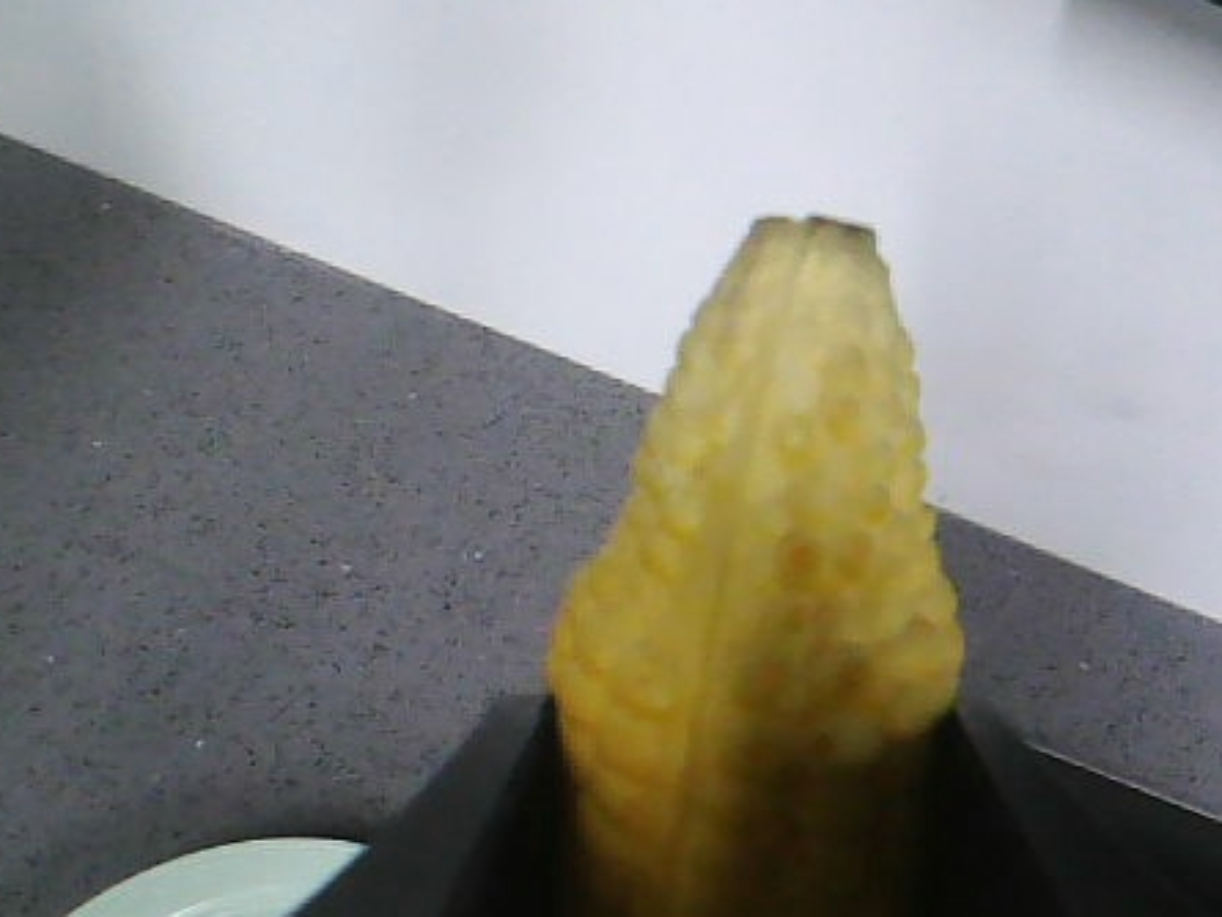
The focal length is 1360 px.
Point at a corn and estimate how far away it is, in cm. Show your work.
Pixel: (759, 641)
Edges: (554, 686), (952, 699)
Apparent span = √((952 - 554)² + (699 - 686)²) = 398 px
Physical span ≈ 3.2 cm
Depth = focal length × physical span / apparent span = 1360 × 3.2 / 398 = 10.9 cm
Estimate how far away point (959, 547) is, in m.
0.60
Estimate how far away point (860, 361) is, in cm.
10.3
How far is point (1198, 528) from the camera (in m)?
0.58
